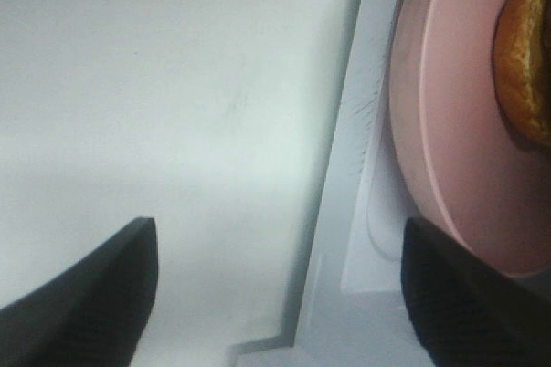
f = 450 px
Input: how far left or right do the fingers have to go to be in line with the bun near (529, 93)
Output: 13.7 centimeters right
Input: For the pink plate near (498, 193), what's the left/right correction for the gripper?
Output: 13.3 centimeters right
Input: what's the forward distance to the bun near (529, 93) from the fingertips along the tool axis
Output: 13.7 centimeters
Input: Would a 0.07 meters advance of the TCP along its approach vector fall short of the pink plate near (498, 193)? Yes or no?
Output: yes
